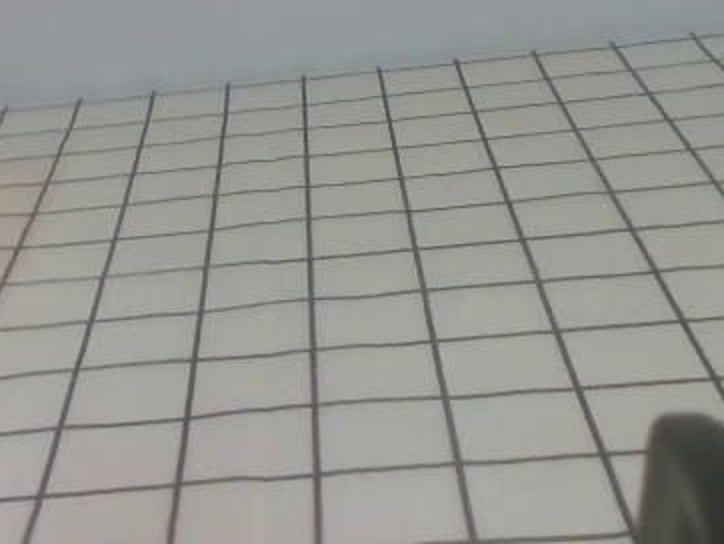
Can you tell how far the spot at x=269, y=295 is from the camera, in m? About 0.520 metres.
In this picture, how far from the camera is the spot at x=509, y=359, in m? About 0.461 metres.
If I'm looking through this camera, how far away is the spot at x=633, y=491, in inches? About 15.2 inches.
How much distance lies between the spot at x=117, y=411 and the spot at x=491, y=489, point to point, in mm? About 146 millimetres.
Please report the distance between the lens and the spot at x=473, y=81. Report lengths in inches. About 28.6 inches.
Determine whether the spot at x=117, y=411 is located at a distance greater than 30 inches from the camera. No.
